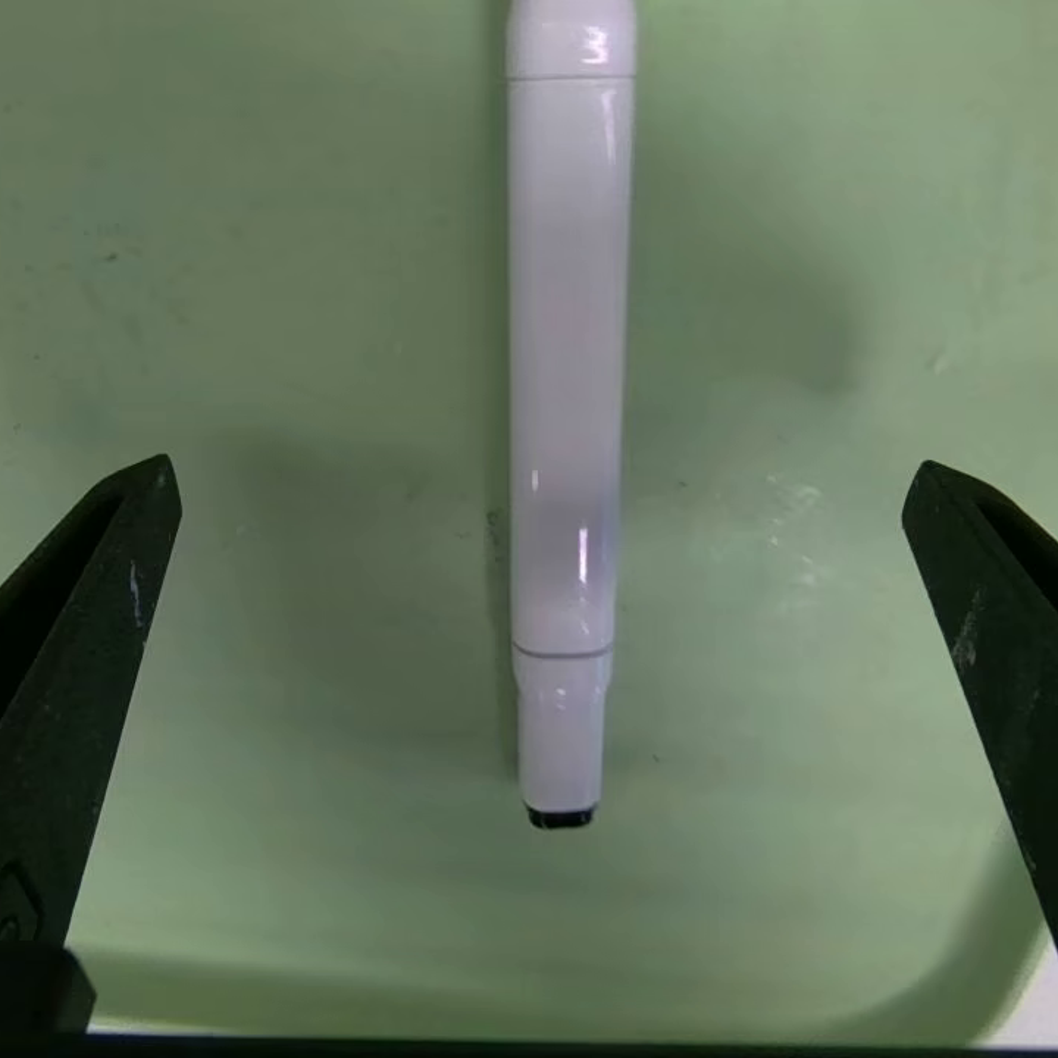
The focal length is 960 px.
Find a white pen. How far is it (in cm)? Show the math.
Position in the image: (570, 369)
Edge pixels: (510, 414), (622, 414)
Apparent size = 622 - 510 = 112 px
Real size ≈ 1.5 cm
Depth = focal length × real size / apparent size = 960 × 1.5 / 112 = 12.9 cm
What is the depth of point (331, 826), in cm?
18.2
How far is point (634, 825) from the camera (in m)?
0.178
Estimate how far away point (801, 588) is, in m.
0.156
